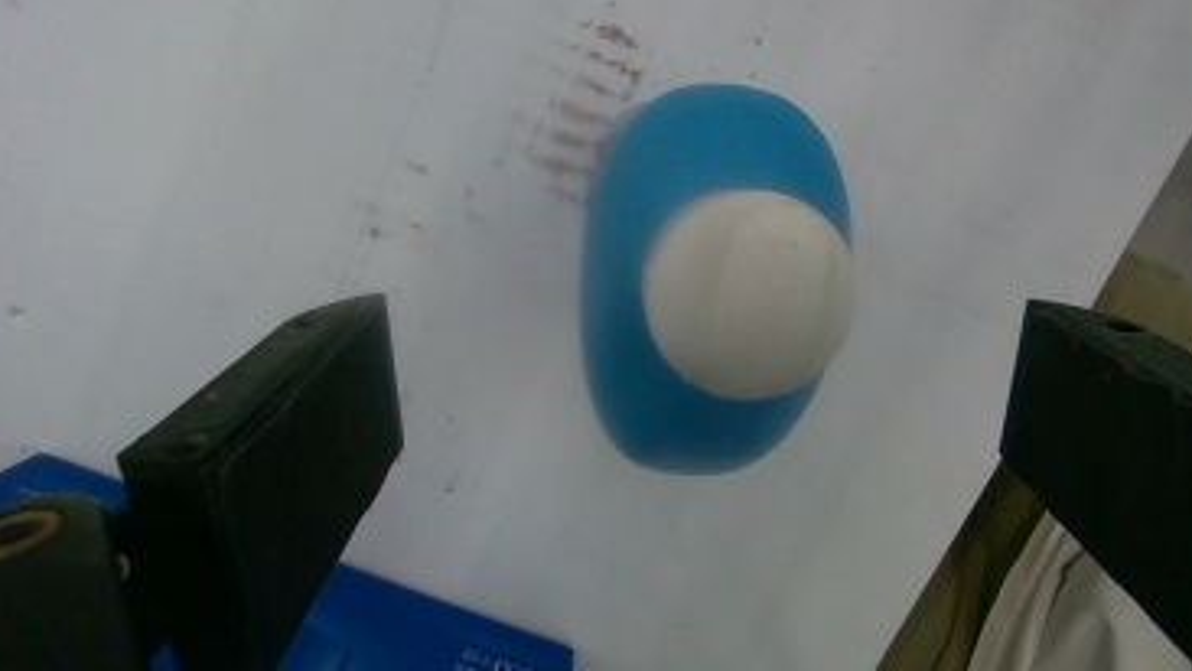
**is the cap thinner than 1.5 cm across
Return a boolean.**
false

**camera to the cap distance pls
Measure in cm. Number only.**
10.0

